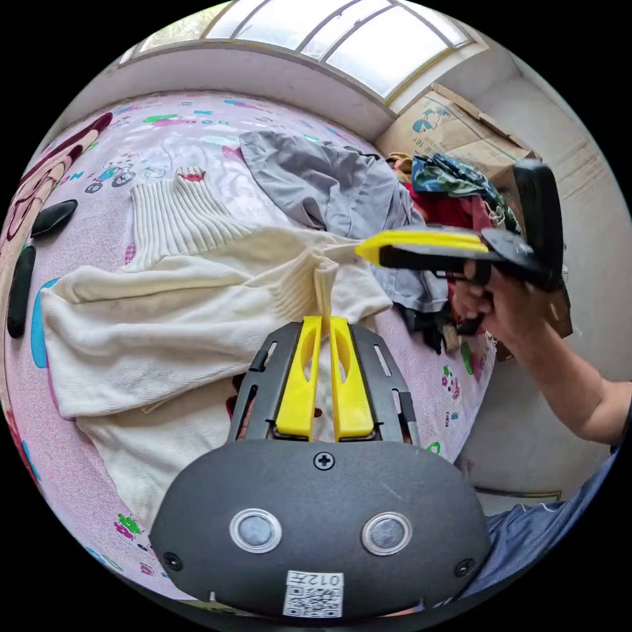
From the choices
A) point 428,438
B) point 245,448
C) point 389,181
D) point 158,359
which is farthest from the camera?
point 389,181

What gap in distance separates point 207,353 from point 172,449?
120 millimetres

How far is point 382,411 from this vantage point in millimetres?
66

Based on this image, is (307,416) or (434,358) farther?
(434,358)

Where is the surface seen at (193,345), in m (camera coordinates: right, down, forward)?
(-0.124, 0.025, 0.160)

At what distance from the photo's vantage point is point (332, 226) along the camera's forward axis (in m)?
0.379

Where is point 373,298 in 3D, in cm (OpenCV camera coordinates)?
(10.2, -4.0, 32.7)

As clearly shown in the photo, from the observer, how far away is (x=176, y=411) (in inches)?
5.89

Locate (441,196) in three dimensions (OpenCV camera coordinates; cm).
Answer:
(37.2, -37.2, 40.7)

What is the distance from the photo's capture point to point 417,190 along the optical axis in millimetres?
419

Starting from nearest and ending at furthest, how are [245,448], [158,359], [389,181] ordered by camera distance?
[245,448]
[158,359]
[389,181]

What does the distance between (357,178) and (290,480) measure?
65.7 centimetres

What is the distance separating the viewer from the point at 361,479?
1.62 inches

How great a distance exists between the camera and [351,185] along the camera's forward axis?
1.548 feet

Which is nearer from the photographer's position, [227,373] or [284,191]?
[227,373]

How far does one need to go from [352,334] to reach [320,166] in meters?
0.555

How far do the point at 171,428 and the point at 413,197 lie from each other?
73.6 centimetres

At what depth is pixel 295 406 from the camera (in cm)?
6.9

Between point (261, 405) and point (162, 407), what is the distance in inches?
6.90

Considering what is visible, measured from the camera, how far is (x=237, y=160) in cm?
34.1

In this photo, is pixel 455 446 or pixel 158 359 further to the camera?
pixel 455 446

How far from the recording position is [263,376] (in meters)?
0.079

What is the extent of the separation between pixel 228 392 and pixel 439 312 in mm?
558
